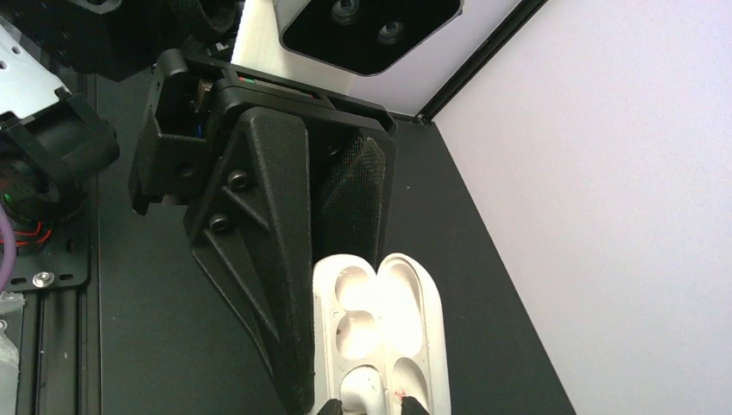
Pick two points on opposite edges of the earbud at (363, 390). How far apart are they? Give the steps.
Physical size: about 1.3 cm
Edge pixels: (340, 390), (383, 390)
Size in pixels = 383 - 340 = 43 px
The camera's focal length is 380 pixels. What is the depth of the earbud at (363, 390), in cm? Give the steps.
Depth = focal length * physical size / size in pixels = 380 * 1.3 / 43 = 11.5 cm
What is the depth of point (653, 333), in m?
0.606
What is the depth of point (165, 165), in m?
0.120
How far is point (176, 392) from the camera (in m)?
0.377
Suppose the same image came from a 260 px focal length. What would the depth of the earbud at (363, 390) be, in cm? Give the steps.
Depth = focal length * physical size / size in pixels = 260 * 1.3 / 43 = 7.9 cm
